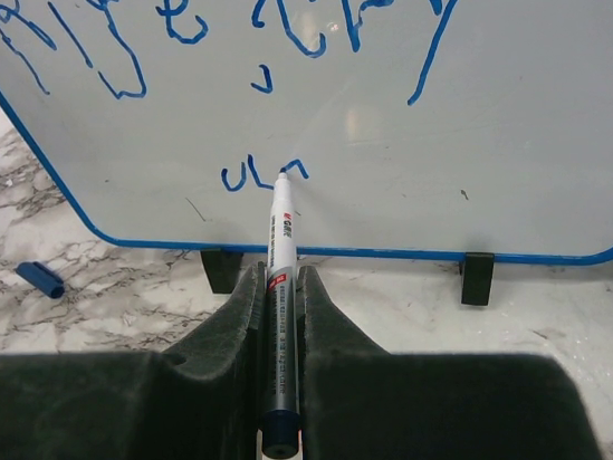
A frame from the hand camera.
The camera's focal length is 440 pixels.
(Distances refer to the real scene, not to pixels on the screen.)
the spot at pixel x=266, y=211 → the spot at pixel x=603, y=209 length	6.2 inches.
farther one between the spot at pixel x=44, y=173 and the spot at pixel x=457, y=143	The spot at pixel x=44, y=173.
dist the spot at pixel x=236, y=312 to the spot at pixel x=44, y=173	13.2 inches.
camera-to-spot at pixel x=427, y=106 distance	6.9 inches.
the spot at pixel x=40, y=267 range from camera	12.3 inches.
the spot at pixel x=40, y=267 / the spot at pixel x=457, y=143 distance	11.5 inches.
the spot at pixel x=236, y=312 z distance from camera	4.1 inches.
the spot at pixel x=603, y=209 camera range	7.3 inches.
